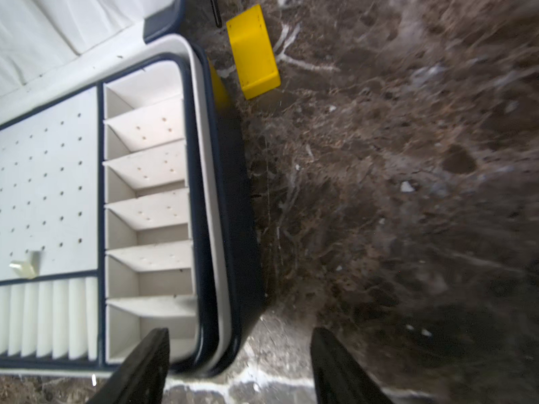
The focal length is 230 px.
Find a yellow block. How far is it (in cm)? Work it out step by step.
Location: (254, 56)
Edge pixels: (234, 57), (271, 46)
Span in pixels = sqrt((271 - 234)**2 + (57 - 46)**2) = 39 px
Real span ~ 2.9 cm
Depth = focal length * real span / span in pixels = 230 * 2.9 / 39 = 17.1 cm
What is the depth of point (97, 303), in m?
0.114
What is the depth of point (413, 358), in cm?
12.8
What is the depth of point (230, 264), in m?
0.094
